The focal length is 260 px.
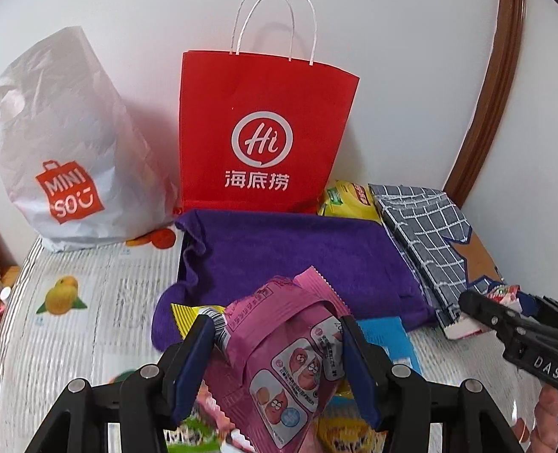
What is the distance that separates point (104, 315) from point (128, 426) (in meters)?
0.285

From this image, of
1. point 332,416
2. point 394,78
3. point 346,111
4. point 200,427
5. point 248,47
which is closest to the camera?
point 200,427

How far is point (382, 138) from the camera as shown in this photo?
524mm

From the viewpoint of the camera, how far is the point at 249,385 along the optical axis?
89 millimetres

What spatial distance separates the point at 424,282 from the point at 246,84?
39.4 centimetres

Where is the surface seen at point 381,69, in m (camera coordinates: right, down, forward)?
(0.202, -0.317, 0.423)

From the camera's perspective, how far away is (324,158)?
0.380 metres

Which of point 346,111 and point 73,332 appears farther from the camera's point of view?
point 346,111

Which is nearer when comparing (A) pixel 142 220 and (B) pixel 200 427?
(B) pixel 200 427

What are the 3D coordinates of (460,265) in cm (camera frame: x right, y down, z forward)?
(37.1, 6.8, 43.6)

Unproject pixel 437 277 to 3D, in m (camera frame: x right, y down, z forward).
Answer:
(0.249, 0.074, 0.352)

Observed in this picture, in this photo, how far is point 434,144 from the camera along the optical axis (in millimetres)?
560

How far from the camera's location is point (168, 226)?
40.7cm

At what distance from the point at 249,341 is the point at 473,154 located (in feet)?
2.458

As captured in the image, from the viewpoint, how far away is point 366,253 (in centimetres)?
42.5

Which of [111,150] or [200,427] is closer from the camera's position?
[200,427]

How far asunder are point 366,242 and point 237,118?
0.290 meters

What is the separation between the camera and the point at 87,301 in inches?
10.34

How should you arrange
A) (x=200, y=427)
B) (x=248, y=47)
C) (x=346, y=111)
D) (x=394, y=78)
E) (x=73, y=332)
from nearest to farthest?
1. (x=200, y=427)
2. (x=73, y=332)
3. (x=346, y=111)
4. (x=248, y=47)
5. (x=394, y=78)

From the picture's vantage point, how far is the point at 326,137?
0.358 metres

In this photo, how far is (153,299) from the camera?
0.965ft

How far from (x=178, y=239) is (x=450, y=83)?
67.5 centimetres

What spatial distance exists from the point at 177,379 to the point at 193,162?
0.328 metres
